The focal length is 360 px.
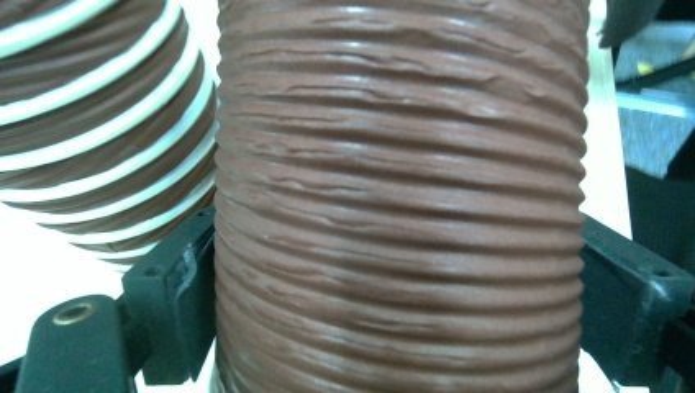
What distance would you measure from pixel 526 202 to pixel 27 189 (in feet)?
0.42

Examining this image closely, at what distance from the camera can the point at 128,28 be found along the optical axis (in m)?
0.09

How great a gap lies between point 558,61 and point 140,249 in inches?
5.25

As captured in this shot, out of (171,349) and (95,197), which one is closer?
(171,349)

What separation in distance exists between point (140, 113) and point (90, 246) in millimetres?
65

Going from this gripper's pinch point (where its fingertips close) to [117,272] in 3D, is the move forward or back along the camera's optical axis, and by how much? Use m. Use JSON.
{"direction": "forward", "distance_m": 0.052}

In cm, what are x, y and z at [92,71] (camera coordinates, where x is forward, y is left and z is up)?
(8.6, 6.2, 3.1)

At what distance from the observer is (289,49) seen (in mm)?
56

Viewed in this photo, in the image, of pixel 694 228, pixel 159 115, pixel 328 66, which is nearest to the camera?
pixel 328 66

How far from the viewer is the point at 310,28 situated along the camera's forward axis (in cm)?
5.4

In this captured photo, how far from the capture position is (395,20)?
51 mm

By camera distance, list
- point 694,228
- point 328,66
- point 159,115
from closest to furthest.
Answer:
point 328,66, point 159,115, point 694,228

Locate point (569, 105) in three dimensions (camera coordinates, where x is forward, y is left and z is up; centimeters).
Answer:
(6.1, -3.8, 1.6)

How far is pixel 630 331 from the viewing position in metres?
0.06

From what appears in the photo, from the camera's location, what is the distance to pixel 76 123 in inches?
3.58

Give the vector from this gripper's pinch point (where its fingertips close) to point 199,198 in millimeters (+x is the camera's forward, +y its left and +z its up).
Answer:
(19, 65, 7)

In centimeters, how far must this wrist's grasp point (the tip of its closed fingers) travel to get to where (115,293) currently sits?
12.8

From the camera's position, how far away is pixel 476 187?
0.05m

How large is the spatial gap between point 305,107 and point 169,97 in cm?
7.1

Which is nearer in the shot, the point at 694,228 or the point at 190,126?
the point at 190,126

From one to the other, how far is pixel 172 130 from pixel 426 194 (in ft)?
0.31

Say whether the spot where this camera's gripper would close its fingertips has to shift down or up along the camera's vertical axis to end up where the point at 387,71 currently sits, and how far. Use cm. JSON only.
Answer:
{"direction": "up", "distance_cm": 2.6}

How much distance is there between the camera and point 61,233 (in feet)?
0.40

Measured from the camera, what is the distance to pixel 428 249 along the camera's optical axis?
5.2 centimetres

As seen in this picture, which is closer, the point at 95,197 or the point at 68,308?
the point at 68,308

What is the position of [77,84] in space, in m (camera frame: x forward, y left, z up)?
(0.085, 0.065, 0.027)

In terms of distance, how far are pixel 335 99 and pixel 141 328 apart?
0.05m
